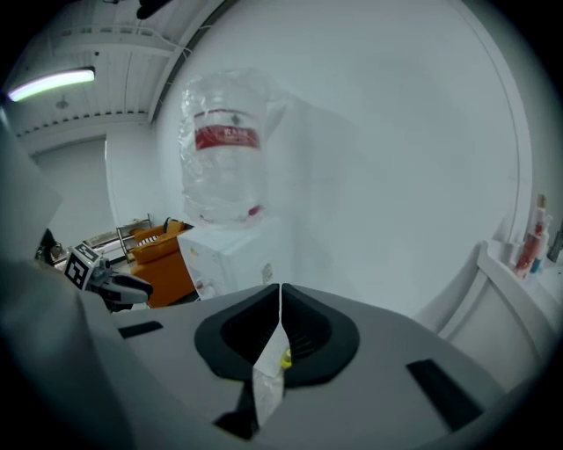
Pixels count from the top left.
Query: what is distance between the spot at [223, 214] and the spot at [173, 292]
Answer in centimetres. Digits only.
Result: 107
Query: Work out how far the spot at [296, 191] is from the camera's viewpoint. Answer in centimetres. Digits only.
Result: 46
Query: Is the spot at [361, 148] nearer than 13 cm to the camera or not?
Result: No.
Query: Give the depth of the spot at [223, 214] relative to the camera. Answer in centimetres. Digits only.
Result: 35
